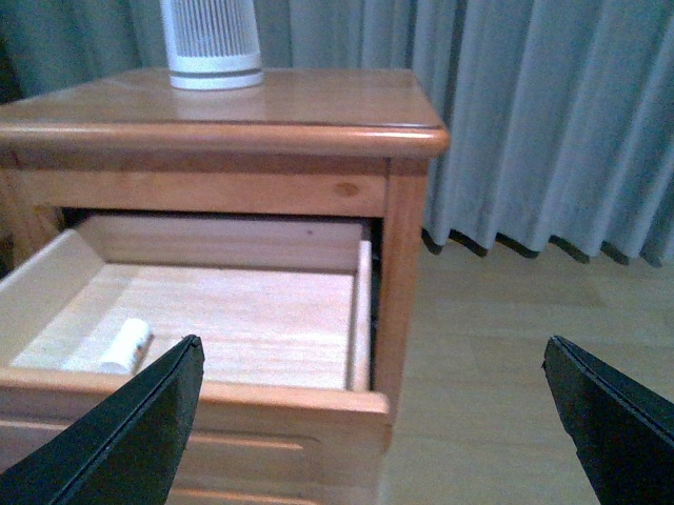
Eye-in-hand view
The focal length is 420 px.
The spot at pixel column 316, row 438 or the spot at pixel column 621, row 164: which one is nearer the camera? The spot at pixel column 316, row 438.
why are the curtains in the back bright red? they aren't red, the curtains are a grayish blue.
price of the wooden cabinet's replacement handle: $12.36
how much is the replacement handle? the replacement handle costs $12.36.
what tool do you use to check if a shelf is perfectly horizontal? a spirit level
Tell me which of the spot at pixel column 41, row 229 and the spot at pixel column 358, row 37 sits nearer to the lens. The spot at pixel column 41, row 229.
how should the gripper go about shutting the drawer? push its front gently and evenly
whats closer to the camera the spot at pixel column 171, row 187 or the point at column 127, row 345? The point at column 127, row 345.
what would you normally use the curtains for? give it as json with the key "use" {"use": "covering a window to block light and give privacy"}
